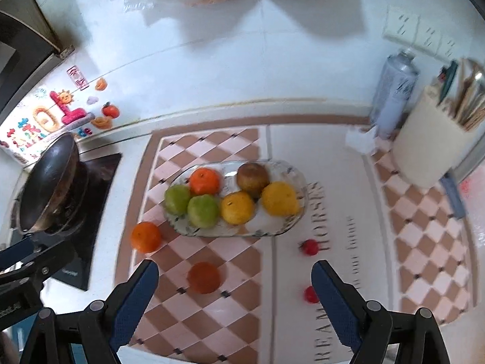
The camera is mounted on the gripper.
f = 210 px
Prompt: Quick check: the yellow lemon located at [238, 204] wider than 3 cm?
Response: yes

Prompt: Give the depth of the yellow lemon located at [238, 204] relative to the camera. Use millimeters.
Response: 340

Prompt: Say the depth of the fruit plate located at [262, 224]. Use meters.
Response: 0.371

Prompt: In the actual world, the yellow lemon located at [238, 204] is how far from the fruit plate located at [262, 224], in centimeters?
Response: 6.5

